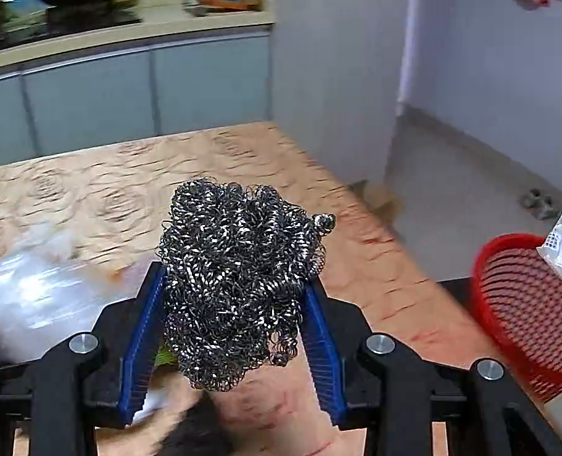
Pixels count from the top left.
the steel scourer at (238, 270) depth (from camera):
0.10 metres
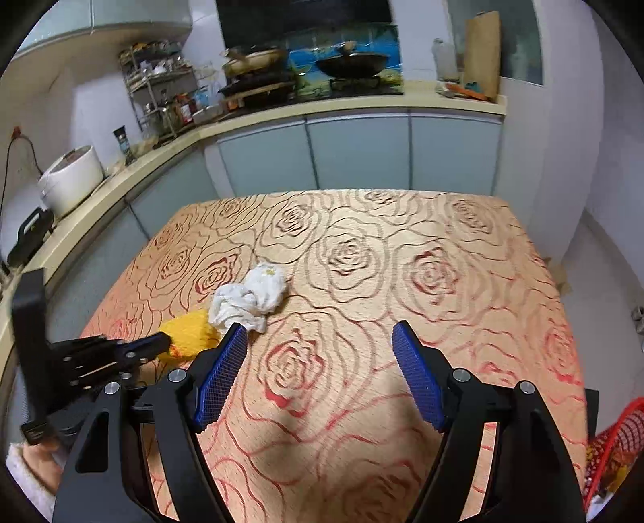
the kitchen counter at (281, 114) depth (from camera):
0.75 metres
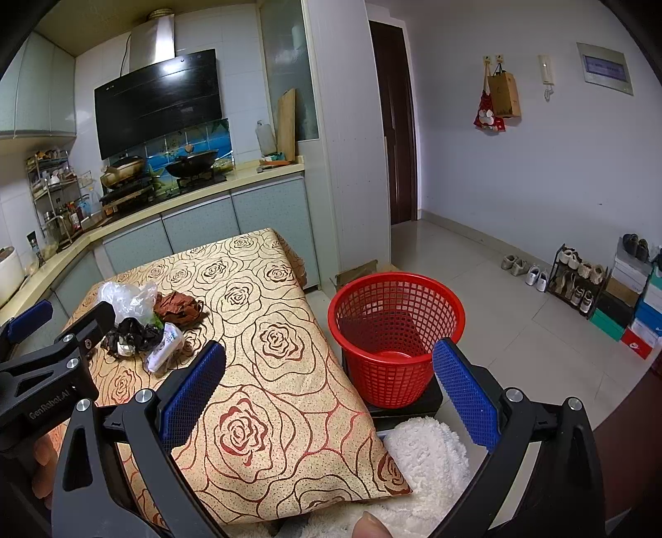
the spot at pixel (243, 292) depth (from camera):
0.44 metres
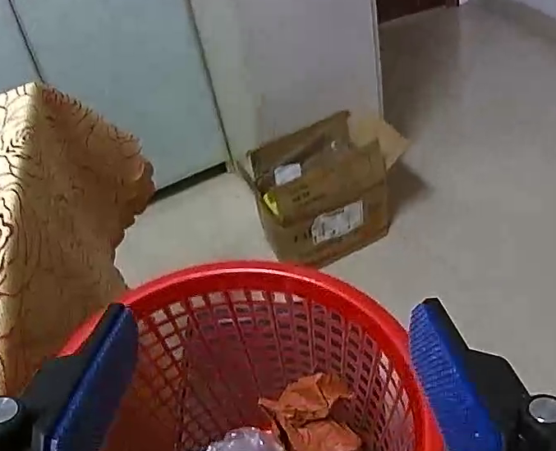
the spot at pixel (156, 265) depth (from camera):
1.25 metres
